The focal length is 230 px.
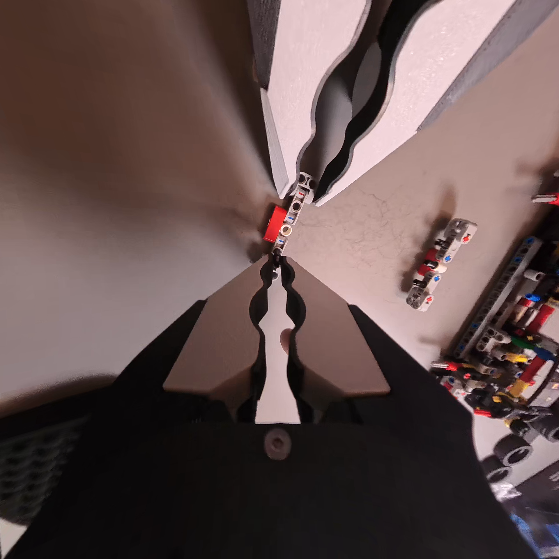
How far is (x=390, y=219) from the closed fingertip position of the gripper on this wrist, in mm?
87

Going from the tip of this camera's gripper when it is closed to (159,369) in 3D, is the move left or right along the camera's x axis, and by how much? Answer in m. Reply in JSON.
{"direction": "left", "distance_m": 0.035}

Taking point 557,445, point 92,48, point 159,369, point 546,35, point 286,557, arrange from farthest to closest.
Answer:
point 557,445
point 546,35
point 92,48
point 159,369
point 286,557

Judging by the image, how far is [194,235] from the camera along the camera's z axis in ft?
0.506

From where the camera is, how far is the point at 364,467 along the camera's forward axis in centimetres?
4.6

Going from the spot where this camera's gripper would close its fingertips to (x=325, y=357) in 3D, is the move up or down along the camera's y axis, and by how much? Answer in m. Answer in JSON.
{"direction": "down", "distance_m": 0.039}

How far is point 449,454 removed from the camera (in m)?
0.052

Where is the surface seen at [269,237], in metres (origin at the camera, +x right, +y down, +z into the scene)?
(-0.006, -0.028, 0.155)

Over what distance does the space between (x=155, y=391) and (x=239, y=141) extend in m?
0.134

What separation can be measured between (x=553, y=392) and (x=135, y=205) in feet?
1.093

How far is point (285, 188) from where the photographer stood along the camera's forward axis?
0.135 meters

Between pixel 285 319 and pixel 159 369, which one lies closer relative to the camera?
pixel 159 369

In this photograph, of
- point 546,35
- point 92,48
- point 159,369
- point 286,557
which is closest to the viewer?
point 286,557

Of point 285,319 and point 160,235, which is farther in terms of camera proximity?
point 285,319

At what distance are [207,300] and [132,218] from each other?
9.1cm

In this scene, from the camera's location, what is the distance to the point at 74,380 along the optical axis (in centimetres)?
18.2

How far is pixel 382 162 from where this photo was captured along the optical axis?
15.4cm

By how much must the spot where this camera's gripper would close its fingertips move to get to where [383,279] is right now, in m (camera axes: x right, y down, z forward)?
(0.084, 0.014, 0.036)

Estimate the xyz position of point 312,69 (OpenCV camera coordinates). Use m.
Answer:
(0.012, -0.074, 0.083)

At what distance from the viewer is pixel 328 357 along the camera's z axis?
2.86 inches

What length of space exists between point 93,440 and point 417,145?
0.206m

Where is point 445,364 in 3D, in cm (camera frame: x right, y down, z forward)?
(15.0, 7.7, 21.2)

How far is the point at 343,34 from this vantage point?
0.075 meters

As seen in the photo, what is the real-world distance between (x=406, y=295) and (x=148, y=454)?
0.203m

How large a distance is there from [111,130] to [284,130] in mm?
97

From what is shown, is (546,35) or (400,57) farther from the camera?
(546,35)

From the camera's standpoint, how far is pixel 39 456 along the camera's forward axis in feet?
0.590
